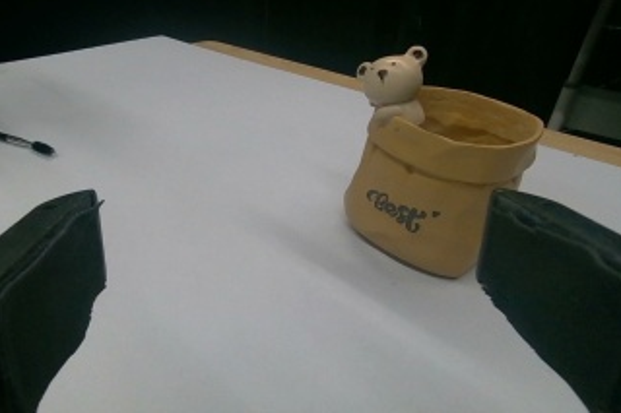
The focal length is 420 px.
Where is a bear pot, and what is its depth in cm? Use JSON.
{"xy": [443, 175], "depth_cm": 18.9}
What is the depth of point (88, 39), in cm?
125.0
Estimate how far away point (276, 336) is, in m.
0.186
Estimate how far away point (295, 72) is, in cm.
58.3
